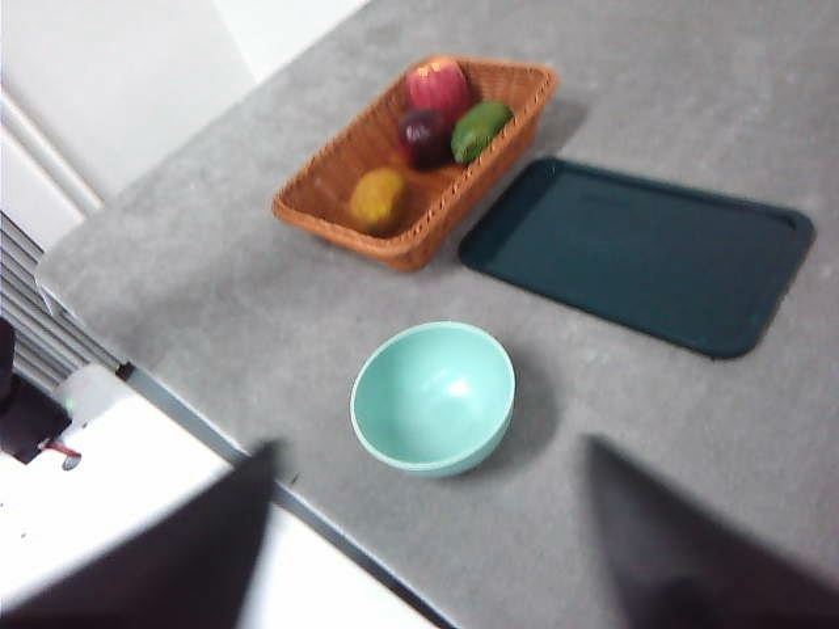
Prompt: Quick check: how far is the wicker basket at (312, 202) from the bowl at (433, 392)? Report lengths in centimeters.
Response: 28 cm.

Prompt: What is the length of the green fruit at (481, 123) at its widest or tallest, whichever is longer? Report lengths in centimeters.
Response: 7 cm.

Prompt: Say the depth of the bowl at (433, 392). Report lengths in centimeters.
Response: 46 cm.

